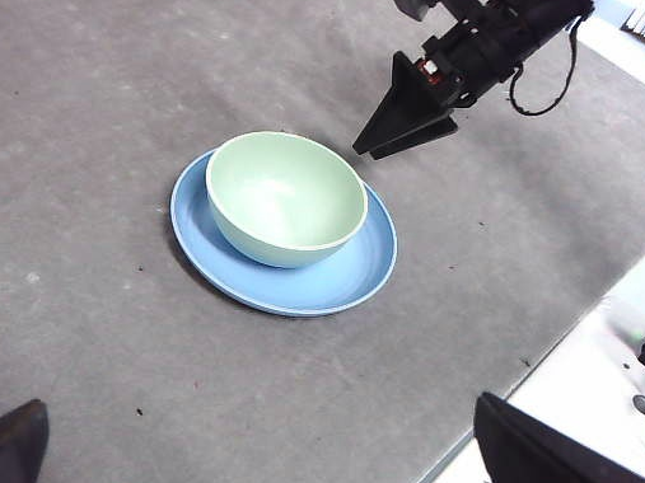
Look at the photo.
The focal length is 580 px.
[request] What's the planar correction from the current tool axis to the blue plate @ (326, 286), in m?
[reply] right: 0.051 m and down: 0.107 m
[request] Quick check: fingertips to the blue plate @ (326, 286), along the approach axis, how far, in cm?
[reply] 34.0 cm
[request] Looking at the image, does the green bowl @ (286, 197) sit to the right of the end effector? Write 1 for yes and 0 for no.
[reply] 1
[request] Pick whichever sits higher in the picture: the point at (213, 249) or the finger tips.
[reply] the point at (213, 249)
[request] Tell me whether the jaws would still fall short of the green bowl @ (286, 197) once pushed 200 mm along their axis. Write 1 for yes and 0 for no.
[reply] 1
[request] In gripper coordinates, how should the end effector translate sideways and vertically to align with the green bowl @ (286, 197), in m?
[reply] right: 0.020 m and down: 0.049 m
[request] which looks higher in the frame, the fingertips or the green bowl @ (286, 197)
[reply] the green bowl @ (286, 197)
